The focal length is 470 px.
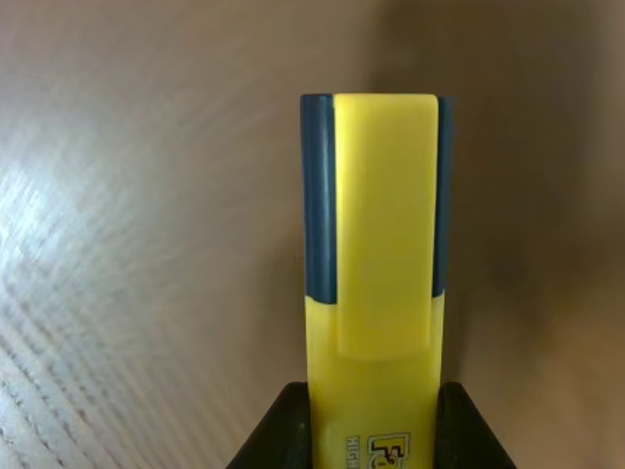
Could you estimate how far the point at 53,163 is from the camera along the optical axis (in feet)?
0.37

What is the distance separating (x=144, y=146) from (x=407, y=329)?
75 mm

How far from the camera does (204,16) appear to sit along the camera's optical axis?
0.11m

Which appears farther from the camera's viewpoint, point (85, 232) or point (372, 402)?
point (85, 232)

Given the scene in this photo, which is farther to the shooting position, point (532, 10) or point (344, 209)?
point (532, 10)

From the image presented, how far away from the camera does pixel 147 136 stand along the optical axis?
0.12m

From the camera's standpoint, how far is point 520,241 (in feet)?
0.45

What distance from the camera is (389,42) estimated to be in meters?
0.12

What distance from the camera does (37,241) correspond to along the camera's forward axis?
11.5 cm

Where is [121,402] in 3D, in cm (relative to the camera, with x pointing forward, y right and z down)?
(12.5, -4.8, 4.3)

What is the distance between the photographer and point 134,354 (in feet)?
0.41

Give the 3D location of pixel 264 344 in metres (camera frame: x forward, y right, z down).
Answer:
(0.129, -0.012, 0.029)

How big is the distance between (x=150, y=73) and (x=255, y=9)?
28mm

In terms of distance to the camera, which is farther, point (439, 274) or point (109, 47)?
point (109, 47)

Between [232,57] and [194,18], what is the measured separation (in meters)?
0.01

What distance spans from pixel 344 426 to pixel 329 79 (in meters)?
0.08

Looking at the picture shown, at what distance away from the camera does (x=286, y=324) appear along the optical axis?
12.9 cm

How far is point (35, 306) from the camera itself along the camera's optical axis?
0.12m

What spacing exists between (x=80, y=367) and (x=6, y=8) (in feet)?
0.27

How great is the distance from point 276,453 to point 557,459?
136mm

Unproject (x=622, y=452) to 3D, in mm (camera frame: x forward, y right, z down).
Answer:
(160, 114, 81)
